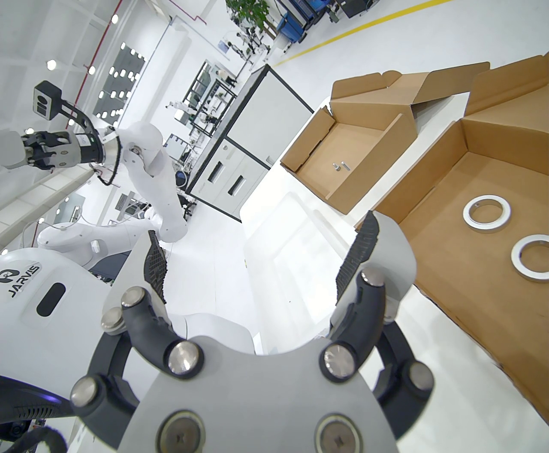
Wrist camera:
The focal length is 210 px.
Q1. Pixel (139, 157) or pixel (171, 119), farther from camera?
A1. Pixel (171, 119).

Q2. Pixel (161, 192) further away than pixel (480, 309)? (yes/no)
A2. Yes.

Q3. So how far away from us is pixel (471, 143) in this picture?
A3. 10.9 inches.

Q4. Taking depth into account, what's the distance between pixel (171, 119) and pixel (139, 157)?
A4. 215.2 inches.

Q5. how far away is pixel (127, 91) from the camera in this shot
A5. 184.6 inches.

Q6. Tell me how far into the scene pixel (213, 102) sits, measured from the camera.
A6. 179.5 inches.

Q7. What is the direct line distance between pixel (161, 192) and pixel (480, 309)?
A7. 25.1 inches.

